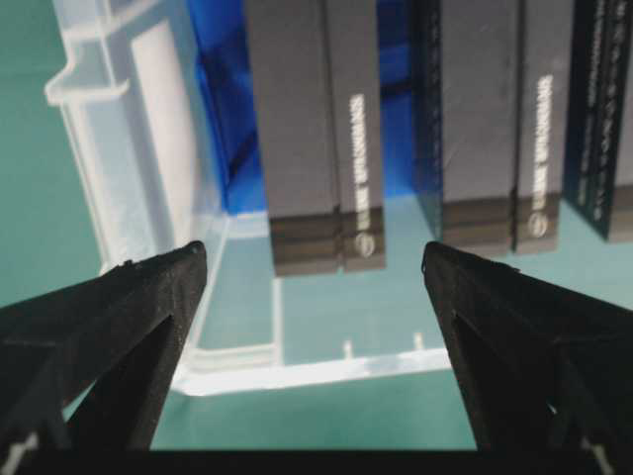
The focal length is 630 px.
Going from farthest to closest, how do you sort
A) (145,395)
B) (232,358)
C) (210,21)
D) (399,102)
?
(399,102), (210,21), (232,358), (145,395)

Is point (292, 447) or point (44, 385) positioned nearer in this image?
point (44, 385)

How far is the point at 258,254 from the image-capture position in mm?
356

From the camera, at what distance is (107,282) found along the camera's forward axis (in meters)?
0.13

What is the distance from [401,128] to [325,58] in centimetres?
11.5

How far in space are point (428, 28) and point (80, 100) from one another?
15.6 cm

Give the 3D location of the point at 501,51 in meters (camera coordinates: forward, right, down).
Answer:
(0.264, 0.082, -0.076)

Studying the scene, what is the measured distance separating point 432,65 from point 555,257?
0.12 m

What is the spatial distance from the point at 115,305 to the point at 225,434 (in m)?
0.40

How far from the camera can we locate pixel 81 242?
16.14 inches

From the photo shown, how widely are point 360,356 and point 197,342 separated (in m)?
0.07

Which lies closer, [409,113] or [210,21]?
[210,21]

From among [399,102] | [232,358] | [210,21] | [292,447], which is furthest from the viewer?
[292,447]

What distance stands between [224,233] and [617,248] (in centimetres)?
22.0

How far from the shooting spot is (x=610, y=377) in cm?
8.7

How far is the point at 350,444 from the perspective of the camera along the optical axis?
19.41 inches

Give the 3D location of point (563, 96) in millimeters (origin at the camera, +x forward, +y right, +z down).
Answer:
(272, 112, -59)

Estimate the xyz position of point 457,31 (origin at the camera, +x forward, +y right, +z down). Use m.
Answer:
(0.260, 0.063, -0.084)

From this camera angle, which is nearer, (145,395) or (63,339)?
(63,339)

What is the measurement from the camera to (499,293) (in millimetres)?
116

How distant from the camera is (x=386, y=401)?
476 mm

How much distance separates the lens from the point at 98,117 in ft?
0.73

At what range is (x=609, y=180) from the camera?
0.29 meters
